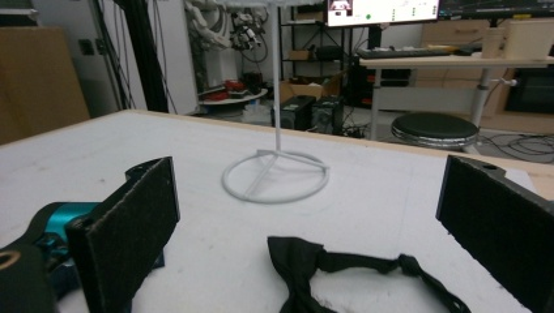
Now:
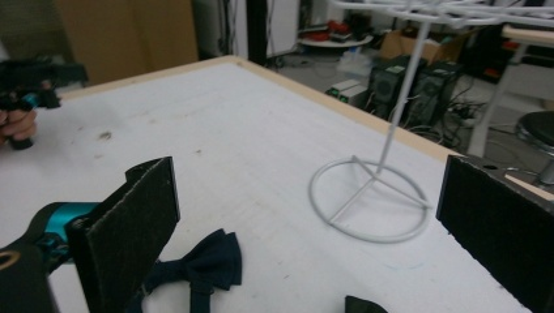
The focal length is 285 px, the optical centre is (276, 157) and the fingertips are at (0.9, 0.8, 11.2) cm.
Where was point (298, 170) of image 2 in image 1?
[209, 171]
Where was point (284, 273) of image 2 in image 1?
[208, 245]
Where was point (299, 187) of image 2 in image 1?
[213, 182]
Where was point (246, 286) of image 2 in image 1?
[170, 265]
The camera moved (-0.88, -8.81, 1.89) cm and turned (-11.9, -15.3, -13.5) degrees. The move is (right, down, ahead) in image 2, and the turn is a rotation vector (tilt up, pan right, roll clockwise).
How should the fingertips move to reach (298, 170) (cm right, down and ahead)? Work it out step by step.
Same point in image 1: (209, 171)
Lens distortion: small
Corrected for the turn = (209, 171) rotated by (11.9, 15.3, 13.5) degrees = (291, 105)
Disparity in y = 105 − 170 = -65 px
Pixels from centre = 105 − 157 = -52 px
Depth = (focal length × move down − pixels from centre × move ahead) / disparity = (285 × (-8.81) − (-52) × 1.89) / (-65) = (-2510.85 − (-98.28)) / (-65) = -2412.57 / (-65) = 37.1 cm
Right of the camera = (x − centre x) × depth / focal length = (298 − 276) × 37.1 / 285 = 2.9 cm
Down from the camera = (y − centre y) × depth / focal length = (170 − 157) × 37.1 / 285 = 1.7 cm
Offset = (right, down, depth) − fingertips = (2.9, 1.7, 37.1) − (0.9, 0.8, 11.2) = (2.0, 0.9, 25.9) cm
If I closed now, would that point be between the fingertips? no
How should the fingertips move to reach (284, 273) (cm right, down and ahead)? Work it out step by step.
Same point in image 1: (208, 245)
Lens distortion: small
Corrected for the turn = (208, 245) rotated by (11.9, 15.3, 13.5) degrees = (275, 173)
Disparity in y = 173 − 273 = -100 px
Pixels from centre = 173 − 157 = 16 px
Depth = (focal length × move down − pixels from centre × move ahead) / disparity = (285 × (-8.81) − 16 × 1.89) / (-100) = (-2510.85 − 30.24) / (-100) = -2541.09 / (-100) = 25.4 cm
Right of the camera ≈ 0.7 cm
Down from the camera ≈ 10.5 cm
Offset = (right, down, depth) − fingertips = (0.7, 10.5, 25.4) − (0.9, 0.8, 11.2) = (-0.2, 9.7, 14.2) cm
If I closed now, would that point be between the fingertips? no
